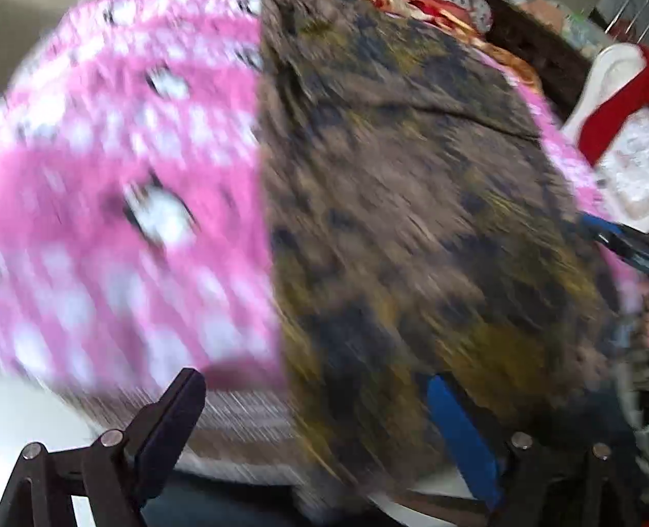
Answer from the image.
Operator: Please report the distance between the lens and the spot at pixel 436,278. Report lengths in inches. Number only.
Robot: 7.3
Operator: How much distance separates the camera from the spot at pixel 109,308? Report lengths in inches. Number only.
Robot: 4.3
Operator: Based on this photo, what's the distance between the pink penguin-print bedsheet @ 112,183 and the brown cloth @ 406,183? Report lengths in inches. Number only.
Robot: 7.8
Operator: Looking at this photo, what's the depth of the pink penguin-print bedsheet @ 112,183? Report lengths in inches. Number only.
Robot: 5.7
Operator: please estimate depth for the spot at pixel 418,320
Report lengths in inches. Number only.
Robot: 6.5
Operator: the depth at the spot at pixel 203,213? Report lengths in inches. Number only.
Robot: 6.3
Operator: Compare the spot at pixel 264,115 with the spot at pixel 374,486: which one is closer to the camera?
Robot: spot at pixel 374,486
Operator: Say whether the brown cloth @ 406,183 is located less than 20 inches from the camera that shot this. Write 1 for yes and 0 for no.
Robot: 1
